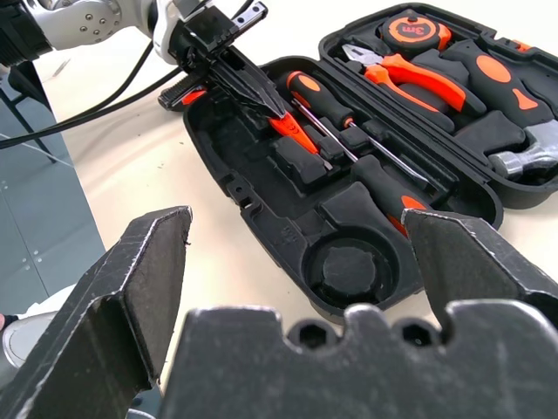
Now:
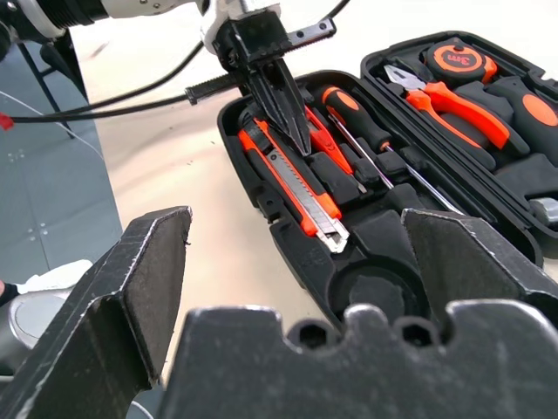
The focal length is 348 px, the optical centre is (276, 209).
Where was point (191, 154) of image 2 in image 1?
[162, 156]
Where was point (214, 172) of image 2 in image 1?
[186, 169]
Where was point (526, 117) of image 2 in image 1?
[481, 77]
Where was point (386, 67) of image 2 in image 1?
[344, 47]
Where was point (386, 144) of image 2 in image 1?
[349, 120]
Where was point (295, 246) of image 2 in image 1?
[267, 228]
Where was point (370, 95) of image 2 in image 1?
[330, 75]
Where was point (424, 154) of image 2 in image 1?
[385, 125]
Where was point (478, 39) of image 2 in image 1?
[430, 8]
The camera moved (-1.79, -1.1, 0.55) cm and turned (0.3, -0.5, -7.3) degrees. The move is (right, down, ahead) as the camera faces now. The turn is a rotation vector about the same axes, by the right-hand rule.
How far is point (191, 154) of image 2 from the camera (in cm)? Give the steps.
Match in image 1: (162, 156)
Lens distortion: small
Corrected for the turn = (162, 156) rotated by (-0.3, 0.5, 7.3) degrees = (173, 144)
Parallax in x = 173 - 191 = -18 px
Pixels from centre = 173 - 276 = -103 px
Depth = (focal length * move right - pixels from centre * move ahead) / parallax = (348 * (-1.79) - (-103) * 0.55) / (-18) = (-622.92 - (-56.65)) / (-18) = -566.27 / (-18) = 31.5 cm
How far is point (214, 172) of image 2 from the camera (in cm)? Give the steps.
Match in image 1: (186, 169)
Lens distortion: small
Corrected for the turn = (186, 169) rotated by (-0.3, 0.5, 7.3) degrees = (195, 160)
Parallax in x = 195 - 214 = -19 px
Pixels from centre = 195 - 276 = -81 px
Depth = (focal length * move right - pixels from centre * move ahead) / parallax = (348 * (-1.79) - (-81) * 0.55) / (-19) = (-622.92 - (-44.55)) / (-19) = -578.37 / (-19) = 30.4 cm
